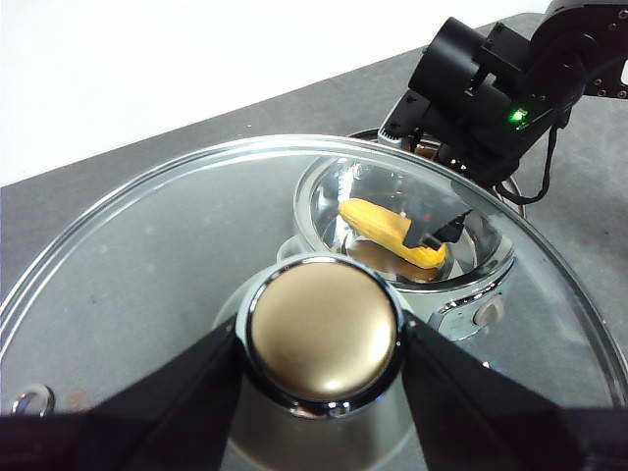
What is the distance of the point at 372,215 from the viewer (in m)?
0.479

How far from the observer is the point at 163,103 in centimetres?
73.7

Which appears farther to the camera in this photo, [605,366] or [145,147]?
[145,147]

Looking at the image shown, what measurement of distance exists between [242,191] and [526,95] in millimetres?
354

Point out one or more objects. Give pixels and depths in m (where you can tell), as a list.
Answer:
- open pot (491,257)
- lid (148,255): 0.558 m
- knob (324,339): 0.104 m

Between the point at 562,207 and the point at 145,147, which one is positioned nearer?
the point at 562,207

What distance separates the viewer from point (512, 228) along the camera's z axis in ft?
0.739

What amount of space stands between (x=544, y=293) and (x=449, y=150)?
0.188 meters

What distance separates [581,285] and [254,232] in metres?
0.425

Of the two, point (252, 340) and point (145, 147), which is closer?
point (252, 340)

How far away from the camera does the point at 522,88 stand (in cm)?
31.4

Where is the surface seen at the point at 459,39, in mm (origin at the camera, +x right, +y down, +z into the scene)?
(100, -142, 324)

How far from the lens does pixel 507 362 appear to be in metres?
0.497

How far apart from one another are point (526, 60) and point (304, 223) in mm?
275

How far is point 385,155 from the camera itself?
0.259 m

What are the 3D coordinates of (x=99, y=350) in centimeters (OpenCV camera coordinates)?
(-25.3, 13.1, 51.3)

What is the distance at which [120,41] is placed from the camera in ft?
2.102

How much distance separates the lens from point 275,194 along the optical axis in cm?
54.3
